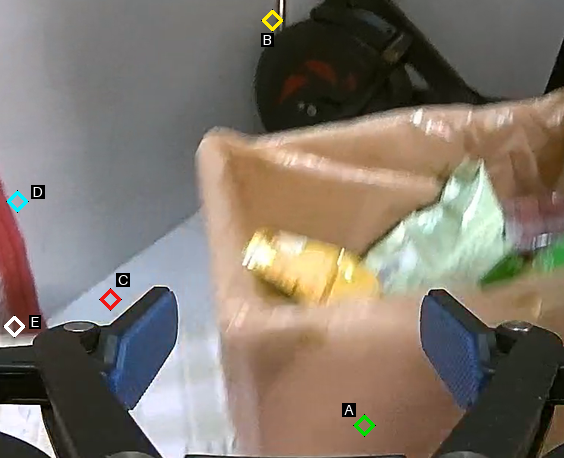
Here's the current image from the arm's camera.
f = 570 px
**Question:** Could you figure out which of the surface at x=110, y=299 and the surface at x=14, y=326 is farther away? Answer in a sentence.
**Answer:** Between the surface at x=110, y=299 and the surface at x=14, y=326, the object deeper in the scene is the surface at x=110, y=299.

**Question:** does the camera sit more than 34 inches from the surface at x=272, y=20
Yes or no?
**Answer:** Yes

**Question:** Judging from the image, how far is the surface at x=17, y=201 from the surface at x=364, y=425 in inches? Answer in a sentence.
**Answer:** distance from the surface at x=17, y=201 to the surface at x=364, y=425 is roughly 40.3 inches

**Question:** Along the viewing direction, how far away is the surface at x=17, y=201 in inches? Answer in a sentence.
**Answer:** The estimated depth of the surface at x=17, y=201 from the camera is 42.1 inches.

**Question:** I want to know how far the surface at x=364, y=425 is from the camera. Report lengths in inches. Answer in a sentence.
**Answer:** The distance from the camera to the surface at x=364, y=425 is 9.2 inches.

